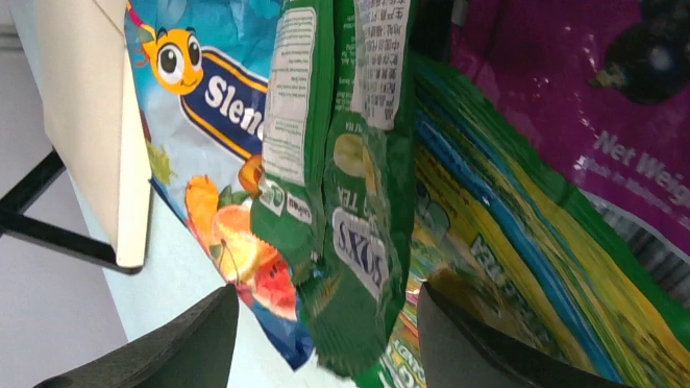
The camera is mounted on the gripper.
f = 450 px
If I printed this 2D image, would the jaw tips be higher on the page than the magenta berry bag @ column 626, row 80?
no
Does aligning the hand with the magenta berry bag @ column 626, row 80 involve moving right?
yes
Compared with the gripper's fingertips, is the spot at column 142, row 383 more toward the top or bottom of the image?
bottom
